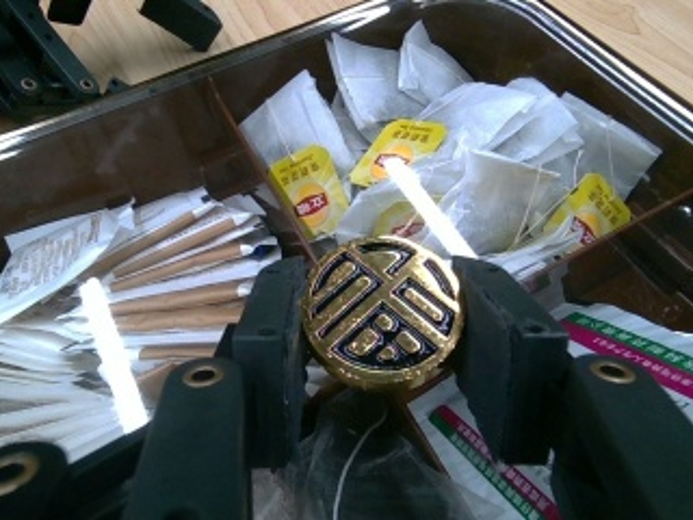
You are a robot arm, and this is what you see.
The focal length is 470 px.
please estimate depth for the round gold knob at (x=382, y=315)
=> 9.0 centimeters.
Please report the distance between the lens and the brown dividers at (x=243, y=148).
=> 17.6 centimeters.
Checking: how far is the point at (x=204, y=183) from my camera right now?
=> 19.9 centimeters.
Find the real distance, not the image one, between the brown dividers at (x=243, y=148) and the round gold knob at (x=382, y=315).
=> 11.1 centimeters.
